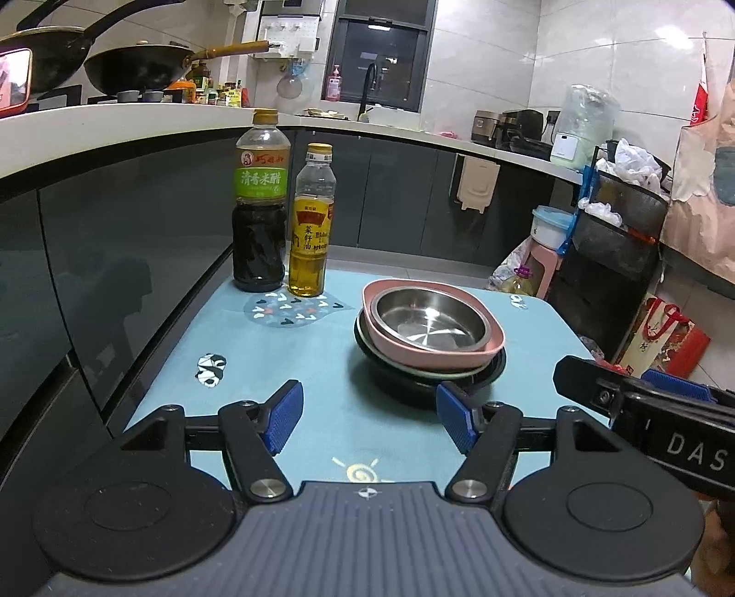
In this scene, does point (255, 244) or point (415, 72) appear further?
point (415, 72)

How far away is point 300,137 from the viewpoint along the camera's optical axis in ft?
5.06

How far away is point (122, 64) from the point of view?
19.04 inches

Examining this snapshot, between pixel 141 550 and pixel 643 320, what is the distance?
133.9 centimetres

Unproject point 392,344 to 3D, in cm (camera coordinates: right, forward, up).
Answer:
(2.2, 29.2, -3.1)

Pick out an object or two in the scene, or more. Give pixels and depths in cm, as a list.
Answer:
- black rack (616,239): 87.3 cm
- blue table mat (285,368): 36.0 cm
- dark vinegar bottle (260,207): 42.8 cm
- oil bottle (310,225): 44.4 cm
- black bowl (487,370): 32.9 cm
- steel bowl (430,319): 37.9 cm

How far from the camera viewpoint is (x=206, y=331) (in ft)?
1.28

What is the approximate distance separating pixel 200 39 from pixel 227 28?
19.0 centimetres

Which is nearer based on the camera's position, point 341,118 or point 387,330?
point 387,330

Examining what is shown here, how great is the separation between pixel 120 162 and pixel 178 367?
0.27 m

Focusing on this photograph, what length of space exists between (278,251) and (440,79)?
2.07 metres

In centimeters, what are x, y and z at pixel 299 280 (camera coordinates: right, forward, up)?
(-9.6, 48.7, 3.9)

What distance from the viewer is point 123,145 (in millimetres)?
312

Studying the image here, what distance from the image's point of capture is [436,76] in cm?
185.1

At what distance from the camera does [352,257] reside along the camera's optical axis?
1875 mm

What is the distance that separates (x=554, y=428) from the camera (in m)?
0.08

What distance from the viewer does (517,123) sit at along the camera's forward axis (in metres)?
1.51

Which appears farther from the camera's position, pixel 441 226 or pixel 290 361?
pixel 441 226
